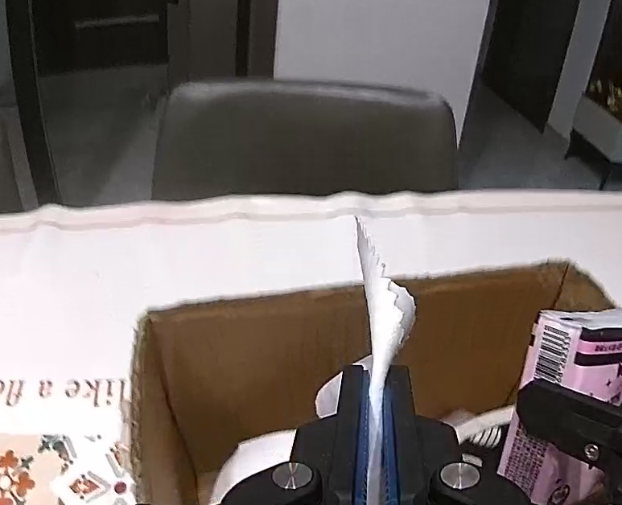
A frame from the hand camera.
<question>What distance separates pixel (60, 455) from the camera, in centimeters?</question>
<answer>Approximately 29.2cm</answer>
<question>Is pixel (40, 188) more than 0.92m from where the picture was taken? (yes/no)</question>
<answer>Yes</answer>
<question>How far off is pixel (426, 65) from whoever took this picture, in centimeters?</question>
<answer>Approximately 129.5cm</answer>
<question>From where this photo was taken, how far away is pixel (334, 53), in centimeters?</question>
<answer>Approximately 124.4cm</answer>
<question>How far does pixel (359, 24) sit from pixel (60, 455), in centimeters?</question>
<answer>Approximately 120.5cm</answer>
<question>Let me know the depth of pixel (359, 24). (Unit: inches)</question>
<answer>Approximately 47.2in</answer>
